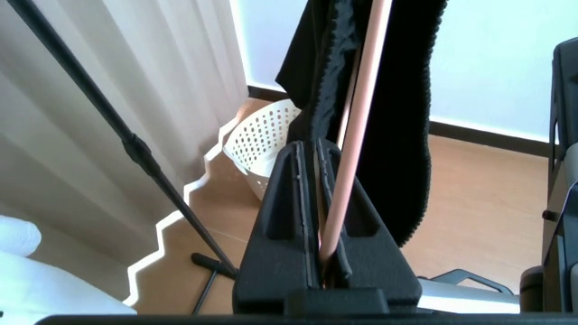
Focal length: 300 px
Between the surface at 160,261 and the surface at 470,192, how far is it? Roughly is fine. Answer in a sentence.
The segment joining the surface at 470,192 and the surface at 160,261 has a length of 1.5 metres.
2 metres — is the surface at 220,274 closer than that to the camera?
yes
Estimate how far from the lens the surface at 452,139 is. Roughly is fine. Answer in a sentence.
The range from the camera to the surface at 452,139 is 1.6 metres.
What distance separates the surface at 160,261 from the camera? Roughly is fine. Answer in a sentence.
The distance between the lens and the surface at 160,261 is 1.3 metres.
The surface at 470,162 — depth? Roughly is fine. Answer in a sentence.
From where the picture was taken, the surface at 470,162 is about 1.5 metres away.
